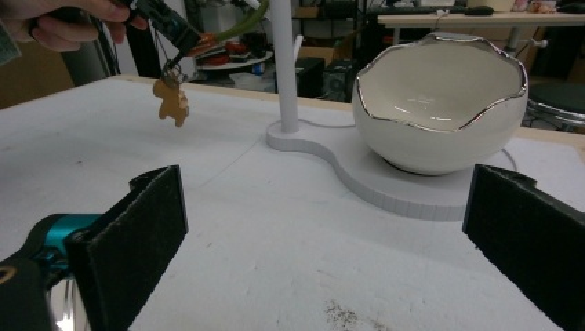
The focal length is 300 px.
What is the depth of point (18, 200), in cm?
28.3
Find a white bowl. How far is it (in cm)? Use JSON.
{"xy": [439, 99], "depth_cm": 30.5}
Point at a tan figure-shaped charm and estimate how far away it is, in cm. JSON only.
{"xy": [167, 91], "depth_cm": 30.8}
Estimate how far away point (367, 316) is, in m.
0.17
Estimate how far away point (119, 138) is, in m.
0.39
